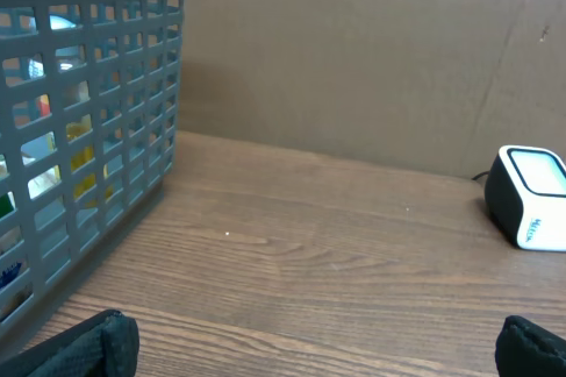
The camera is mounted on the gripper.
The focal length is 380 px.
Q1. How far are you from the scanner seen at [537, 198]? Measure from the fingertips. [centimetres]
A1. About 43.2cm.

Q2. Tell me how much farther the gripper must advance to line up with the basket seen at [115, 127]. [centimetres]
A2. About 23.2cm.

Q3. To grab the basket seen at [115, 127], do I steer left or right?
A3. Left.

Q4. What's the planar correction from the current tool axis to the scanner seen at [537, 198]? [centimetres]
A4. 26.0cm to the right; 12.0cm down.

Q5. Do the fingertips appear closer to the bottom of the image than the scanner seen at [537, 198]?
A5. Yes.

